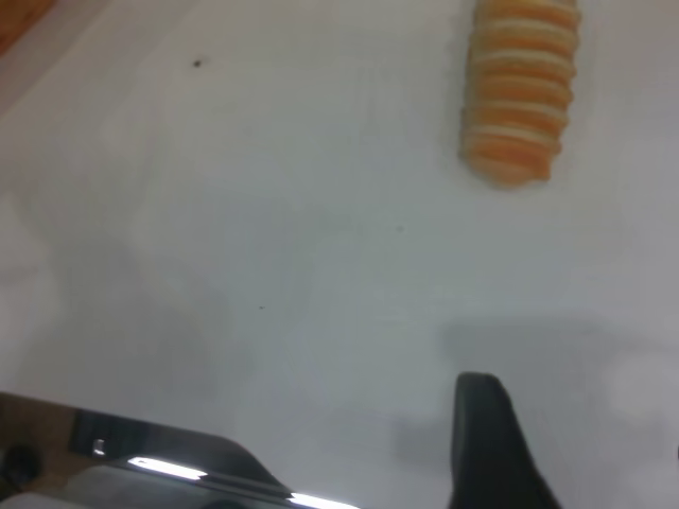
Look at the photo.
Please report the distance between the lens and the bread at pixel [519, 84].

37.3cm

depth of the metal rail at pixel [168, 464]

41.6cm

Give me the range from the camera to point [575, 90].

41.1cm

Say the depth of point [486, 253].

40.6cm

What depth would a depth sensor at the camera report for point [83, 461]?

42.3cm

